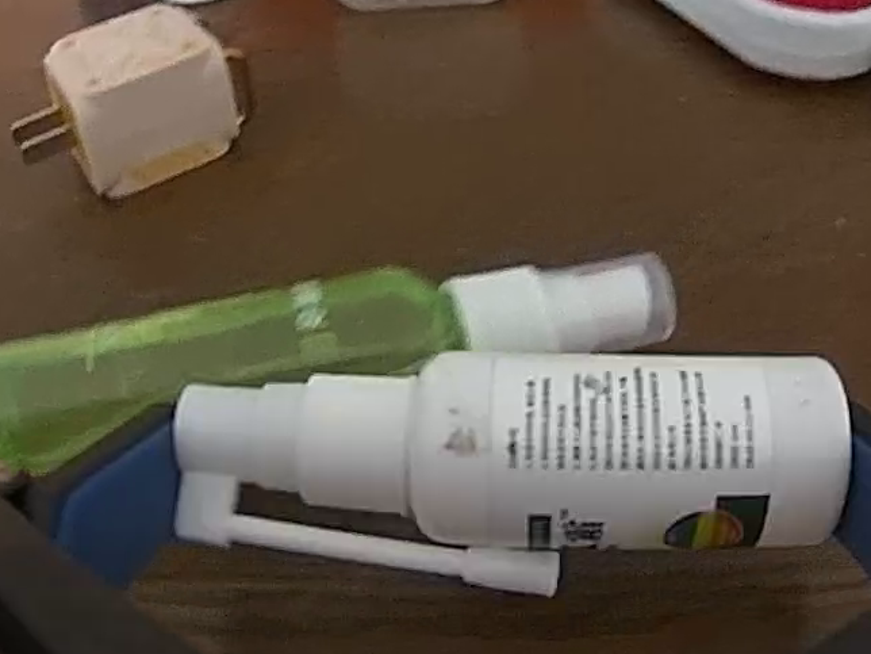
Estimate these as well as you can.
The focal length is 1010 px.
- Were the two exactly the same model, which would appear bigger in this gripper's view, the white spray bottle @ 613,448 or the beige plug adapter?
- The white spray bottle.
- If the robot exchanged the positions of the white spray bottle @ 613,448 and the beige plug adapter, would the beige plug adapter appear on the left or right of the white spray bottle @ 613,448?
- Right.
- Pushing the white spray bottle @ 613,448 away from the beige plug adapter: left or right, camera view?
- Right.
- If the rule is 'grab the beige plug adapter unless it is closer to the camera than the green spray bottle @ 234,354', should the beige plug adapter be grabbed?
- Yes.
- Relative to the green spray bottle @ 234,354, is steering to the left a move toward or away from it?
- Toward.
